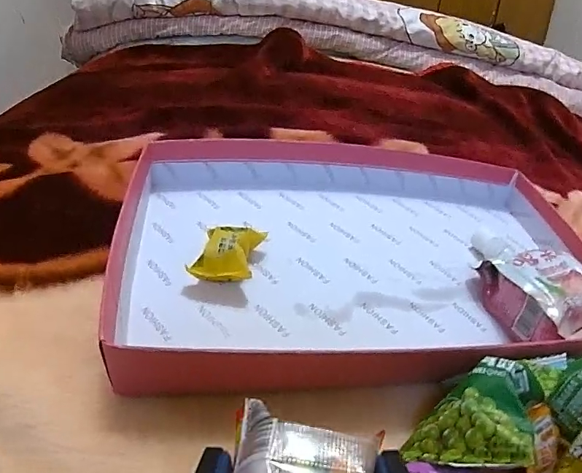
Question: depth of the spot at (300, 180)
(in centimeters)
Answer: 30.6 cm

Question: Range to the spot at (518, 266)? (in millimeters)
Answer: 214 mm

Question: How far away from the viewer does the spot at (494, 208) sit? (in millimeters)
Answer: 332 mm

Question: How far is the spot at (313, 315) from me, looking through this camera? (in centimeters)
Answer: 20.9 cm

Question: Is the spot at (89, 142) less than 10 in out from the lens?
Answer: No

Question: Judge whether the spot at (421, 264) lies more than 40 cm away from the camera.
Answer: No

